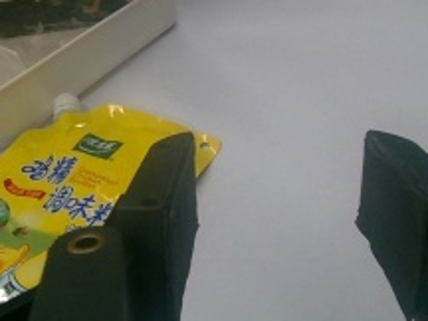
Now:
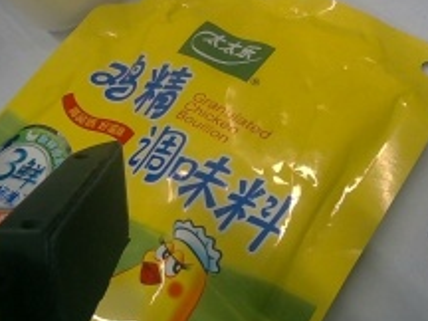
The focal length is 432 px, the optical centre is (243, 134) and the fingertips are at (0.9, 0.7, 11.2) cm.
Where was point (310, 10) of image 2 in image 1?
[144, 124]
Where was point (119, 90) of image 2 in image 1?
[38, 174]
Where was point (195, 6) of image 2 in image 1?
[83, 126]
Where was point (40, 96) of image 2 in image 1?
out of view
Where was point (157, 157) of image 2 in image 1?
[58, 200]
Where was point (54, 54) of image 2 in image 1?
out of view
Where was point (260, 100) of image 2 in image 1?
[113, 167]
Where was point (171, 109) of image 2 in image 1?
[66, 178]
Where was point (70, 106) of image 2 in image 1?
[8, 184]
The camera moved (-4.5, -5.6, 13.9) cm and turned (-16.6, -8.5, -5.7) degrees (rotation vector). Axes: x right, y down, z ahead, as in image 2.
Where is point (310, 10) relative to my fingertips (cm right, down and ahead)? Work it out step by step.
In image 1: (144, 124)
Lens distortion: small
Without the rotation = (144, 124) rotated by (16.6, 8.5, 5.7) degrees = (215, -11)
Parallax in x = 215 − 310 = -95 px
Pixels from centre = 215 − 243 = -28 px
Depth = (focal length × move right − pixels from centre × move ahead) ÷ parallax = (432 × (-4.5) − (-28) × 13.9) ÷ (-95) = (-1944 − (-389.2)) ÷ (-95) = -1554.8 ÷ (-95) = 16.4 cm
Right of the camera = (x − centre x) × depth ÷ focal length = (310 − 243) × 16.4 ÷ 432 = 2.5 cm
Down from the camera = (y − centre y) × depth ÷ focal length = (10 − 134) × 16.4 ÷ 432 = -4.7 cm
From the fingertips = (right, down, depth) − fingertips = (2.5, -4.7, 16.4) − (0.9, 0.7, 11.2) = (1.6, -5.4, 5.2) cm
Between the fingers? no
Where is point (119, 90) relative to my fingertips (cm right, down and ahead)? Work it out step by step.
In image 1: (38, 174)
Lens distortion: small
Without the rotation = (38, 174) rotated by (16.6, 8.5, 5.7) degrees = (112, 32)
Parallax in y = 32 − 90 = -58 px
Pixels from centre = 32 − 134 = -102 px
Depth = (focal length × move down − pixels from centre × move ahead) ÷ parallax = (432 × (-5.6) − (-102) × 13.9) ÷ (-58) = (-2419.2 − (-1417.8)) ÷ (-58) = -1001.4 ÷ (-58) = 17.3 cm
Right of the camera = (x − centre x) × depth ÷ focal length = (119 − 243) × 17.3 ÷ 432 = -5.0 cm
Down from the camera = (y − centre y) × depth ÷ focal length = (90 − 134) × 17.3 ÷ 432 = -1.8 cm
From the fingertips = (right, down, depth) − fingertips = (-5.0, -1.8, 17.3) − (0.9, 0.7, 11.2) = (-5.9, -2.5, 6.1) cm
Between the fingers? no
